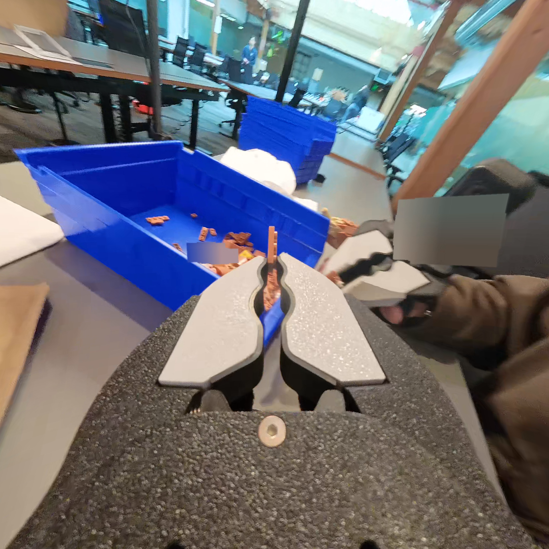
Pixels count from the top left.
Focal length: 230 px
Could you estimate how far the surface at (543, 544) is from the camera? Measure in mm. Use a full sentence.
The distance between the lens and the surface at (543, 544) is 193 millimetres.
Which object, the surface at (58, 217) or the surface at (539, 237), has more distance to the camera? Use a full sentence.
Seen from the camera, of the surface at (58, 217) and the surface at (539, 237) the further one is the surface at (539, 237).
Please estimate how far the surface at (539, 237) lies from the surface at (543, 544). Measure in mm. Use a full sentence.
From the surface at (539, 237) to the surface at (543, 544) it is 769 millimetres.
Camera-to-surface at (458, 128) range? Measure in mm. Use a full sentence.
The surface at (458, 128) appears at a camera distance of 1267 millimetres.
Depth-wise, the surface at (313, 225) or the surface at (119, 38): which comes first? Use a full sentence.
The surface at (313, 225) and the surface at (119, 38) differ in depth, and the closer of them is the surface at (313, 225).
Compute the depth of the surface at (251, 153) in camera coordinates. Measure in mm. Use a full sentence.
The z-distance from the camera to the surface at (251, 153) is 658 millimetres.
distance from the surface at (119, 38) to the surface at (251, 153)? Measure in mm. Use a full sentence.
From the surface at (119, 38) to the surface at (251, 153) it is 2750 millimetres.
